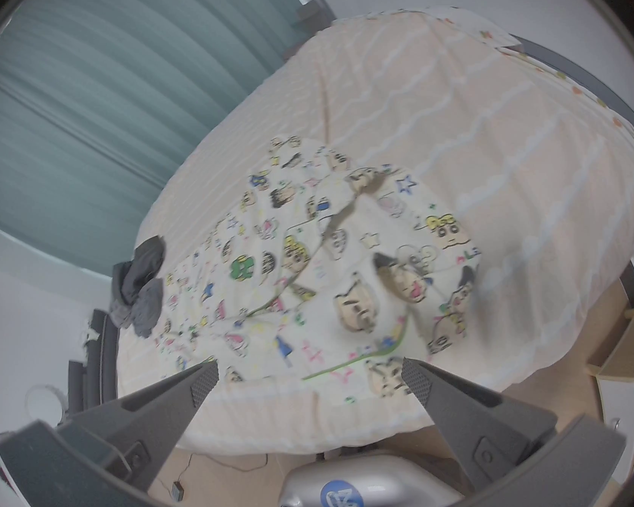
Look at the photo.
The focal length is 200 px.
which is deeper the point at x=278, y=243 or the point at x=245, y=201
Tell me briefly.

Farther: the point at x=245, y=201

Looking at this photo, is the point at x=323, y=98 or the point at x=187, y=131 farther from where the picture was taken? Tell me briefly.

The point at x=187, y=131 is deeper.

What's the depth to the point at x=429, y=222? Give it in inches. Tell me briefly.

I'd estimate 8 inches.

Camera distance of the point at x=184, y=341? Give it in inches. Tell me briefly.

It's about 12 inches away.

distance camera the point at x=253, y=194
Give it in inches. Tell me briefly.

14 inches or so.

